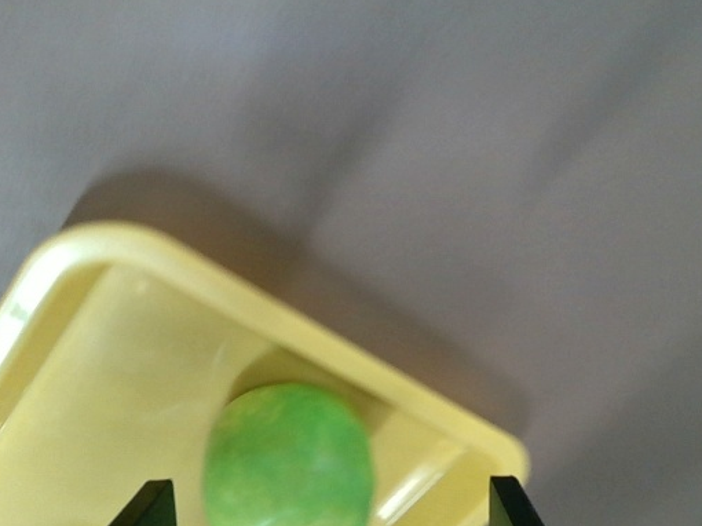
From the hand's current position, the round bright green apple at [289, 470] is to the left.
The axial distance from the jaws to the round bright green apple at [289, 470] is two inches.
